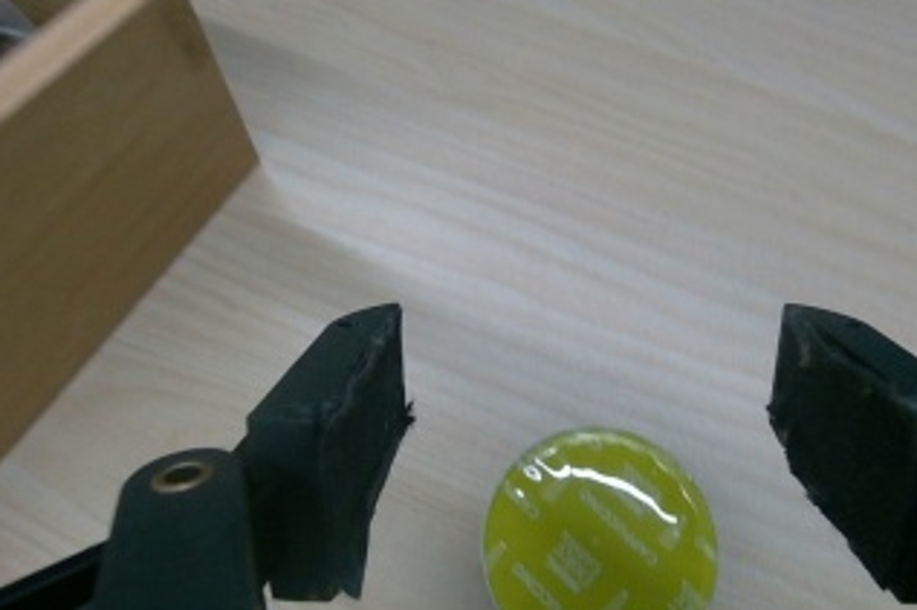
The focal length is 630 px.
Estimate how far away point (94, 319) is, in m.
0.182
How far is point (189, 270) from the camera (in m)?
0.205
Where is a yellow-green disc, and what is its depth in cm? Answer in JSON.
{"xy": [600, 562], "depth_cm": 13.7}
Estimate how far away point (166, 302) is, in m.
0.199
